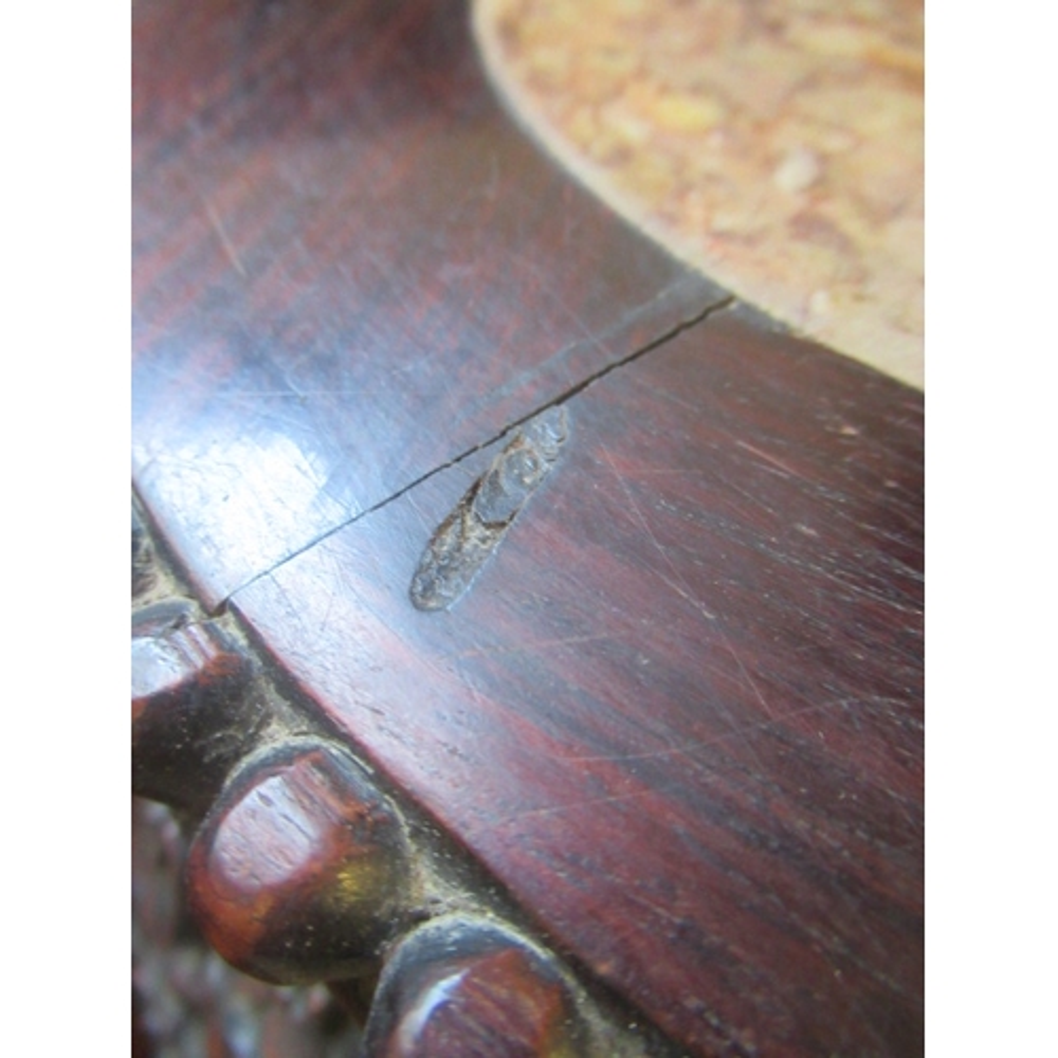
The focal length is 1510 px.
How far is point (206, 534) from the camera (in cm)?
9.8
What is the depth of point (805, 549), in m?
0.09
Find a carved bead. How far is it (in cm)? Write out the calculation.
Pixel: (299, 868)
Edge pixels: (284, 982), (314, 743)
Size in the image = sqrt((314 - 284)^2 + (982 - 743)^2) = 241 px
Real size: about 1.4 cm
Depth = focal length * real size / size in the image = 1510 * 1.4 / 241 = 8.8 cm
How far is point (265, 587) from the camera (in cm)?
9.5
